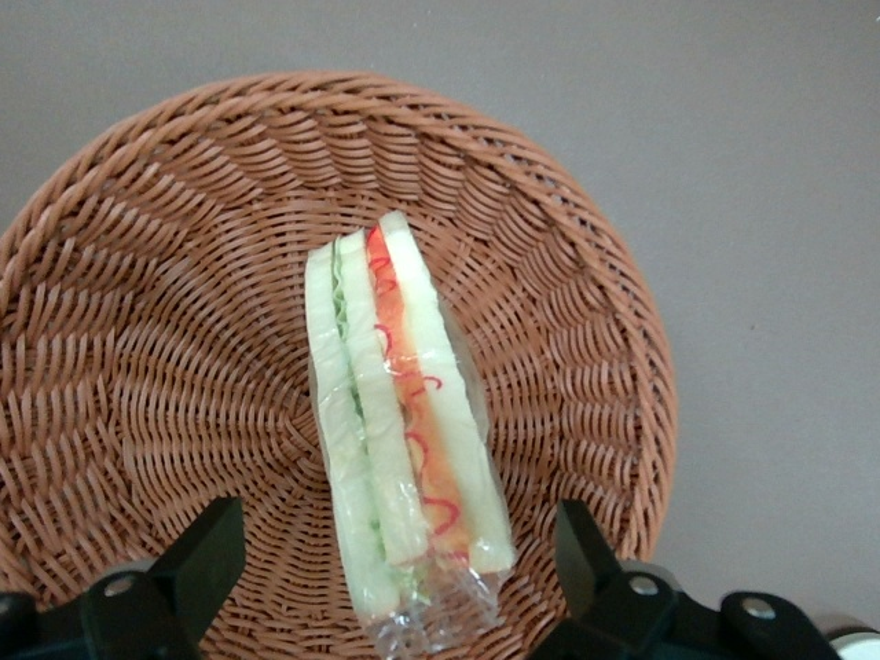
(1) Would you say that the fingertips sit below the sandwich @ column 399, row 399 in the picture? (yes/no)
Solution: yes
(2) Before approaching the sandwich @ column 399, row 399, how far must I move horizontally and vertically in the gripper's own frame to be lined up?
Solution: 2 millimetres left, 30 millimetres up
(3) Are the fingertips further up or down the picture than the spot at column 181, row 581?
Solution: up
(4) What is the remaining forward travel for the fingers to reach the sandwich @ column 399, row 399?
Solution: 14 millimetres
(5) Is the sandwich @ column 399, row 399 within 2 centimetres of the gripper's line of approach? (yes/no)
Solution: no
